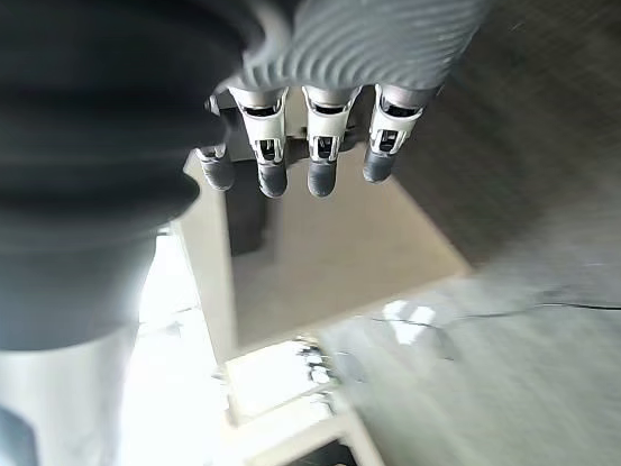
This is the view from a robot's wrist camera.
Query: closest to cam between point (x=394, y=125) and point (x=1, y=425)? Answer in a sentence.
Result: Of point (x=1, y=425) and point (x=394, y=125), the one nearer the lens is point (x=1, y=425).
Query: Does point (x=113, y=343) or point (x=274, y=140) sit farther from the camera? Answer in a sentence.
Result: Of point (x=113, y=343) and point (x=274, y=140), the more remote from the camera is point (x=274, y=140).
Query: What is the depth value of point (x=25, y=336) in meters? A rough figure will do. Tell me briefly.
Result: The camera is separated from point (x=25, y=336) by 0.06 m.
Query: Tell me the distance from the camera to point (x=97, y=263). I need it in meters. A rough figure will do. Answer in a sentence.
Result: Seen from the camera, point (x=97, y=263) lies at a depth of 0.06 m.
Query: Determine the distance from point (x=113, y=343) to point (x=1, y=425). I need it in meters. A rough figure will do. Tell me briefly.
Result: The 3D distance between point (x=113, y=343) and point (x=1, y=425) comes to 0.03 m.
